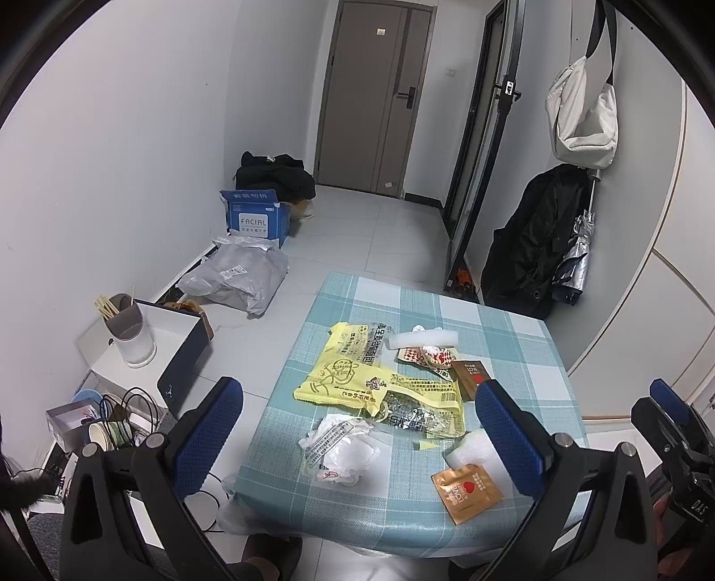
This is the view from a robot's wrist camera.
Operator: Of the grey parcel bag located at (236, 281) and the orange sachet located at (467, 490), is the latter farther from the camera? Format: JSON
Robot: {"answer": false}
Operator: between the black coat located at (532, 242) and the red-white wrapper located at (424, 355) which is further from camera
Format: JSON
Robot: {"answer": "black coat"}
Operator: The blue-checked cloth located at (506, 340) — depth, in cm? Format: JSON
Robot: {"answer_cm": 41.5}
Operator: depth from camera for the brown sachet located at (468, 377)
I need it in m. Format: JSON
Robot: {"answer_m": 0.329}
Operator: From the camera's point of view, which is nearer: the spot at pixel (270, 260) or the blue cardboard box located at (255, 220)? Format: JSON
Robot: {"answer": "spot at pixel (270, 260)"}
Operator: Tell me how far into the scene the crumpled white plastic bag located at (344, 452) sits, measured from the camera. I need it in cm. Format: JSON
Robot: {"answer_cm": 24.9}
